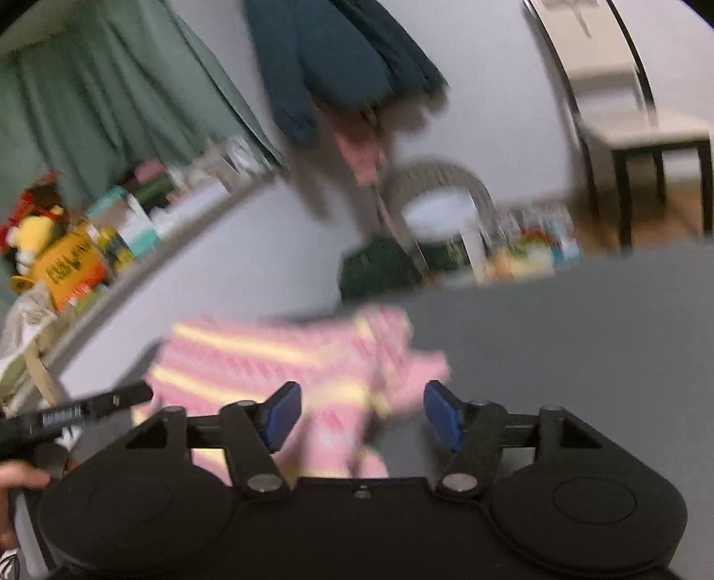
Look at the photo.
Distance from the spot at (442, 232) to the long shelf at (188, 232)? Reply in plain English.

Best guess: 0.712 meters.

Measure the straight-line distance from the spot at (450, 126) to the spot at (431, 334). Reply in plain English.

About 1.145 meters.

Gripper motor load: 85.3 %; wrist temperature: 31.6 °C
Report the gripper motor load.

The gripper motor load is 85.3 %.

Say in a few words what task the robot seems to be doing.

Handling or folding a striped cloth

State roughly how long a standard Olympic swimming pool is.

A standard Olympic swimming pool is 50 metres long.

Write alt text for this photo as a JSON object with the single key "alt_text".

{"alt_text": "A black gripper in front of a crumpled pink and yellow striped cloth on a dark grey surface, with a cluttered ledge, a green curtain and a chair in the background."}

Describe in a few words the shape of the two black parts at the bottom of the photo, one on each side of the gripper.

Rounded, like flat discs

